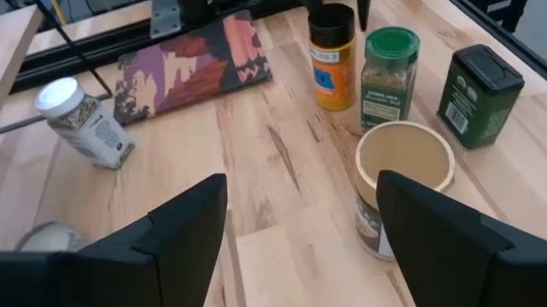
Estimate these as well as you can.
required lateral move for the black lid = right
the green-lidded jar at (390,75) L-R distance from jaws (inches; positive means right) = +3.4
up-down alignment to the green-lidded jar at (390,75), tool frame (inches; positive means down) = -0.1
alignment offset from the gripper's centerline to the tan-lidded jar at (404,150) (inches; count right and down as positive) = +2.8, +1.2
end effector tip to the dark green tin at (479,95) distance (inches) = 9.3
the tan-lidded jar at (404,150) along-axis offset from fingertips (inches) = 4.0
